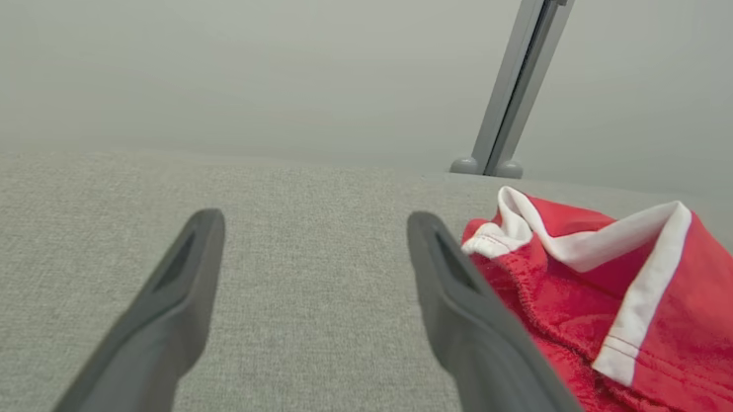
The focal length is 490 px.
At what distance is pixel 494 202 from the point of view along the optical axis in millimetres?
389

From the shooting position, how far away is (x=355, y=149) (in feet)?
2.34

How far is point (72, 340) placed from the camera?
215mm

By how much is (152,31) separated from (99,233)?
412 mm

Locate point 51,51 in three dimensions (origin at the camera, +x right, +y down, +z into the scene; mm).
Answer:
(-411, -202, 596)

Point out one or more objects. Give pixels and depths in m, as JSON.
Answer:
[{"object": "garment", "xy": [687, 314], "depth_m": 0.224}]

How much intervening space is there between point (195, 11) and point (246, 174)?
0.33m

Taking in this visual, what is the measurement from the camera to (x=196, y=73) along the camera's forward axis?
63.0cm

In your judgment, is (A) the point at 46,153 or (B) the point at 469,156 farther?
(B) the point at 469,156

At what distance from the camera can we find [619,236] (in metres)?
0.26

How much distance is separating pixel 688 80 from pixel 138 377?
816mm

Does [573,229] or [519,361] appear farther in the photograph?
[573,229]

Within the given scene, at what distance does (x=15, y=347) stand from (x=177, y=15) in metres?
0.49

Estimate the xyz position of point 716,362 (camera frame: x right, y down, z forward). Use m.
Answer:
(0.157, 0.070, 0.227)

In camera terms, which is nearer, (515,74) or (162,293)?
(162,293)

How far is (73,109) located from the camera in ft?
2.11

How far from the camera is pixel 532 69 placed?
0.68 metres

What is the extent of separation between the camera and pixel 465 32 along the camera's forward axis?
0.63m
